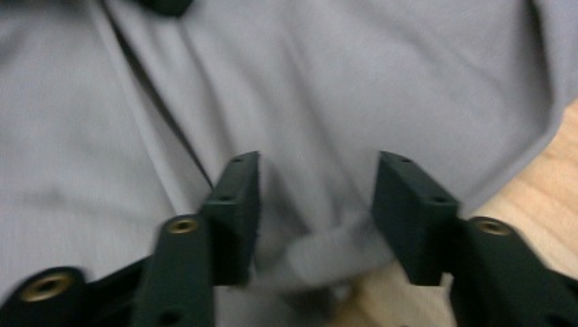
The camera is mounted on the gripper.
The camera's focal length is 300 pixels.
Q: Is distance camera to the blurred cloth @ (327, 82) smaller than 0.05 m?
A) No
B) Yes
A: A) No
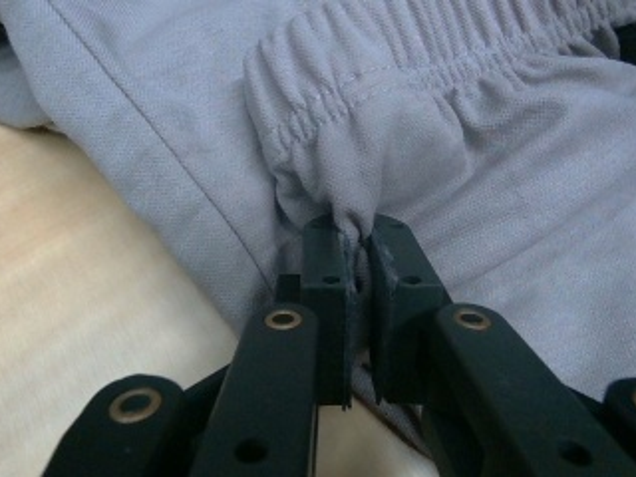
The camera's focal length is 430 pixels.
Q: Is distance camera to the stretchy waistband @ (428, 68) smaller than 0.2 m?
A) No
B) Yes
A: B) Yes
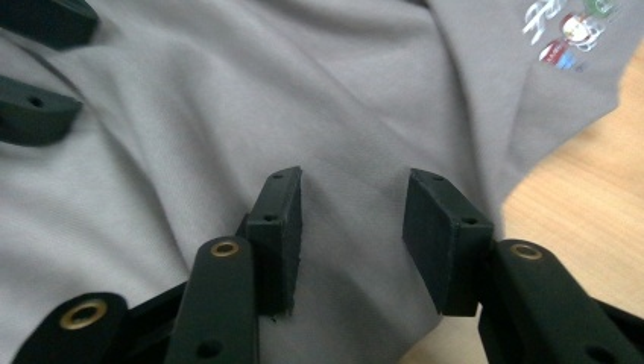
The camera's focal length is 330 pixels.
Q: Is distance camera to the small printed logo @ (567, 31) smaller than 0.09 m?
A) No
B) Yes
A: A) No
